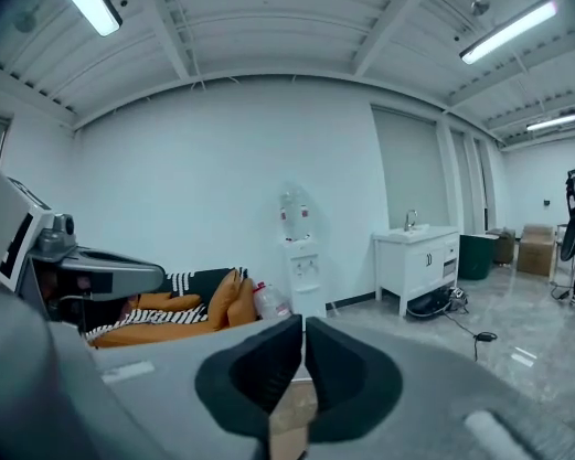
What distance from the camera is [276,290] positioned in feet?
5.01

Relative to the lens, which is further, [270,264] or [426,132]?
[426,132]

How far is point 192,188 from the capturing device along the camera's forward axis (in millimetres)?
1563

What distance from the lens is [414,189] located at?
1.94 m

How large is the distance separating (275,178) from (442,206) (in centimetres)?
263.7

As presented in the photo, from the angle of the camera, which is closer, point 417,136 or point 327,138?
point 327,138

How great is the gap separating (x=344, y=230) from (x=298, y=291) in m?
0.82

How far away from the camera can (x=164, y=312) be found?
45.73 inches

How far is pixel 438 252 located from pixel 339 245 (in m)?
1.10

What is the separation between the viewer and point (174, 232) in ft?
5.12

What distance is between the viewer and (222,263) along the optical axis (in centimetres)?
162.0

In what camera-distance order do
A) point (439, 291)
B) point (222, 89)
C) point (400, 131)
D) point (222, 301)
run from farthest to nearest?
point (400, 131) > point (222, 89) > point (439, 291) > point (222, 301)

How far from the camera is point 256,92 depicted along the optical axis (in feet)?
5.12

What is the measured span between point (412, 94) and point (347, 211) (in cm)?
204.2

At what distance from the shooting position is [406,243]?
1291 mm

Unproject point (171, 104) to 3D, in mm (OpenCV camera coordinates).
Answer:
(-1369, -1448, 1477)

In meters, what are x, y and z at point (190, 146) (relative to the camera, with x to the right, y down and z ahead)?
(-1.027, -0.874, 1.537)

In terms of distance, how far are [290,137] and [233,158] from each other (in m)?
0.63

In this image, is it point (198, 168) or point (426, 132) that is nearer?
point (198, 168)

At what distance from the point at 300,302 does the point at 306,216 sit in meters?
0.77

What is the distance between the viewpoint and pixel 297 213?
1434 millimetres

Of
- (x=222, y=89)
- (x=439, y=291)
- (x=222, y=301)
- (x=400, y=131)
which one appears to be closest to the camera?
(x=222, y=301)

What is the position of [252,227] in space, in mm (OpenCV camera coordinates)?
(-348, -22, 1633)
